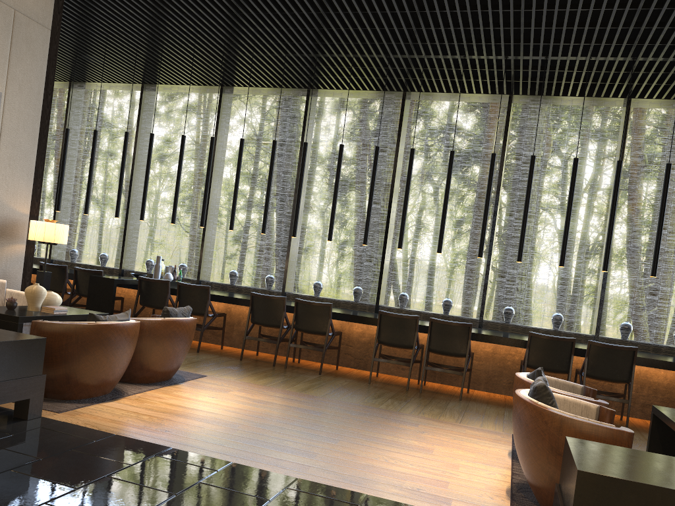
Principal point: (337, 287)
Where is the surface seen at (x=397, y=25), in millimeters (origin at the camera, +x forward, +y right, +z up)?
(6421, 656, 2886)

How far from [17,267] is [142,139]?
14.0 ft

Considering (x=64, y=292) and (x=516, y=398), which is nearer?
(x=516, y=398)

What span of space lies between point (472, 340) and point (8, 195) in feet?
17.6

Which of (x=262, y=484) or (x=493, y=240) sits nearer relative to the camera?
(x=262, y=484)

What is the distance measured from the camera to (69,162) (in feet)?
34.3

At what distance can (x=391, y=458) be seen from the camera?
151 inches

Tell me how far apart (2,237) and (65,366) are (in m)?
2.69

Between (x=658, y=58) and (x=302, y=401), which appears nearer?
(x=302, y=401)

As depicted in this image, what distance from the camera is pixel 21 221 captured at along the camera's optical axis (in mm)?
6248

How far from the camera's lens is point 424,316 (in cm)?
843

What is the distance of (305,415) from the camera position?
4694mm

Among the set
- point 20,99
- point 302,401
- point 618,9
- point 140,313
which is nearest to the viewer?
point 302,401

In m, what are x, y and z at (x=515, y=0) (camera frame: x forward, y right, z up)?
(5.97, 1.82, 2.93)

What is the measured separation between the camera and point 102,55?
8642 mm

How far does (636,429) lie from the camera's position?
229 inches

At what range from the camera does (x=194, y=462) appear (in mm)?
3265

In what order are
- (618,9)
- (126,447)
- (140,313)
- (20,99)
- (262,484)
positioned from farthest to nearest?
(140,313) → (20,99) → (618,9) → (126,447) → (262,484)

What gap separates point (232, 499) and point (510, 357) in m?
4.78

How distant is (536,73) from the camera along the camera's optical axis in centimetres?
780

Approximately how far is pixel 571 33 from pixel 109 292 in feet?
20.3

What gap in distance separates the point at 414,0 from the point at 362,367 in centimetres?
420

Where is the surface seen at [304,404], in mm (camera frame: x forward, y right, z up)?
(5082, -290, -1016)
